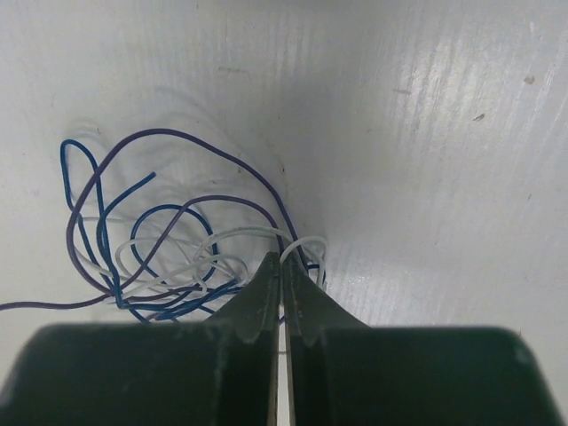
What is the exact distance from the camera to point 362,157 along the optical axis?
12.7 cm

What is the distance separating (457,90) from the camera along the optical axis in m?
0.113

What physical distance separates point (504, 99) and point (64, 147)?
0.166m

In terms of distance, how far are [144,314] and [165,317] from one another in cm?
1.3

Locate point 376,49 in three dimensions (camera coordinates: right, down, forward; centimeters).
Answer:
(2.9, -5.4, 11.1)

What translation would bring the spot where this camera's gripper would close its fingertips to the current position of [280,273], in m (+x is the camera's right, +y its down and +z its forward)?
(0.000, 0.002, -0.030)

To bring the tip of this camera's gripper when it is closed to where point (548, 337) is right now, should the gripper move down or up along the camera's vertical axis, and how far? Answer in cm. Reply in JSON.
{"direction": "down", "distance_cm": 3.5}

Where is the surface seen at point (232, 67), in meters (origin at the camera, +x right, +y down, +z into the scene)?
(-0.018, -0.052, 0.120)

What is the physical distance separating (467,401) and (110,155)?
149 millimetres

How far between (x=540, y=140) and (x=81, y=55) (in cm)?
16.5

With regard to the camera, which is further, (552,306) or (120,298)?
(120,298)

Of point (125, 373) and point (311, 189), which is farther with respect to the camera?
point (311, 189)

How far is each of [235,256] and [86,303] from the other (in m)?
0.095

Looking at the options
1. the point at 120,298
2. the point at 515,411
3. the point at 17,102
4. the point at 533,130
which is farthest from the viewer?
the point at 120,298

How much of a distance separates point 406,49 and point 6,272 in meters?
0.220

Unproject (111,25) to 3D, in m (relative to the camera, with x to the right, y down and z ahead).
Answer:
(-0.061, -0.067, 0.119)

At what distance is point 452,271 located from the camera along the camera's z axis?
143 millimetres

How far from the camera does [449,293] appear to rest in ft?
0.486

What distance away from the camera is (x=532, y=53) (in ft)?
0.344

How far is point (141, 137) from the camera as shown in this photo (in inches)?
5.39

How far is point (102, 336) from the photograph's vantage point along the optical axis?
33 mm

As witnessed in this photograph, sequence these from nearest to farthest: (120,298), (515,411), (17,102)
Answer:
(515,411) < (17,102) < (120,298)

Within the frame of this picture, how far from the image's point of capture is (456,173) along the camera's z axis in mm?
125

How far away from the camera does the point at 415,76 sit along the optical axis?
0.113 metres

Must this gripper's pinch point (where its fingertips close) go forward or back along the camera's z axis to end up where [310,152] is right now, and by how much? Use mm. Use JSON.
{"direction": "back", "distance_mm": 20}

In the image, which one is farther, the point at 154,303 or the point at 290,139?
the point at 154,303

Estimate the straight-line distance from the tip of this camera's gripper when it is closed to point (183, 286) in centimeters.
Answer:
4.9
